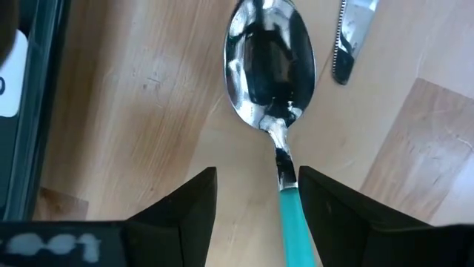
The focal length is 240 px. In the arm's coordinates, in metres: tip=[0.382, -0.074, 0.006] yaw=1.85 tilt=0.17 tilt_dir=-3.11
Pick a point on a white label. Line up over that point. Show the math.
White label: pixel (12, 69)
Spot straight below the gripper: (256, 165)
Gap right in the picture ≈ -0.103 m
Gap up in the picture ≈ 0.048 m
Picture right, in the arm's axes = (cos(yaw), sin(yaw)) = (cos(1.85), sin(1.85)) = (-0.276, 0.961)
Picture up, in the arm's axes = (-sin(yaw), cos(yaw)) = (-0.961, -0.276)
Move = gap right × picture right + gap up × picture up = -0.103 × (-0.276, 0.961) + 0.048 × (-0.961, -0.276) = (-0.018, -0.112) m
Goal = tip + move = (0.382, -0.074) + (-0.018, -0.112) = (0.364, -0.186) m
Length of the move = √((-0.018)² + (-0.112)²) = 0.113 m
Lined up already (within 0.02 m)? 0.113 ≥ 0.02, so no
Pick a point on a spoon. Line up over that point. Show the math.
Spoon: pixel (269, 56)
Spot straight below the gripper: (256, 165)
Gap right in the picture ≈ 0.004 m
Gap up in the picture ≈ 0.054 m
Picture right, in the arm's axes = (cos(yaw), sin(yaw)) = (cos(1.85), sin(1.85)) = (-0.276, 0.961)
Picture up, in the arm's axes = (-sin(yaw), cos(yaw)) = (-0.961, -0.276)
Move = gap right × picture right + gap up × picture up = 0.004 × (-0.276, 0.961) + 0.054 × (-0.961, -0.276) = (-0.053, -0.011) m
Goal = tip + move = (0.382, -0.074) + (-0.053, -0.011) = (0.329, -0.085) m
Length of the move = √((-0.053)² + (-0.011)²) = 0.054 m
Lined up already (within 0.02 m)? 0.054 ≥ 0.02, so no
